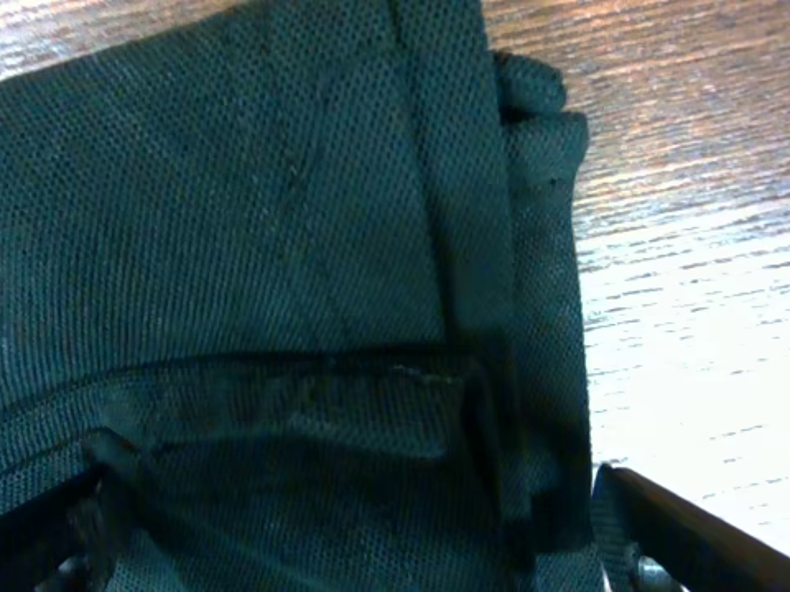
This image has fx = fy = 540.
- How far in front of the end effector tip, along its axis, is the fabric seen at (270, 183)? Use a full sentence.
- The forward offset of the fabric seen at (270, 183) from the gripper's fingertips along the approach axis is 0.009 m.
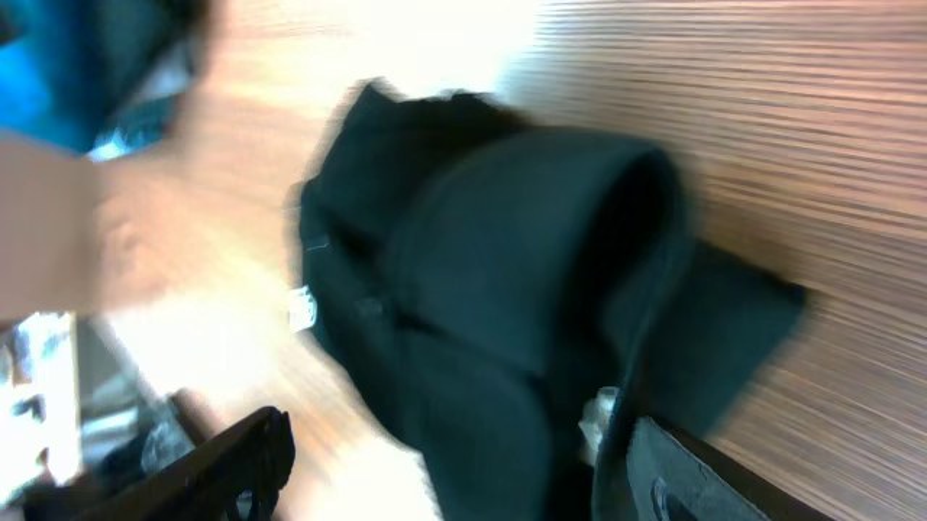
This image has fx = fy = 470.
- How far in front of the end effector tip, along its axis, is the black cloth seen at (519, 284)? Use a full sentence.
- The forward offset of the black cloth seen at (519, 284) from the gripper's fingertips along the approach axis is 0.052 m.
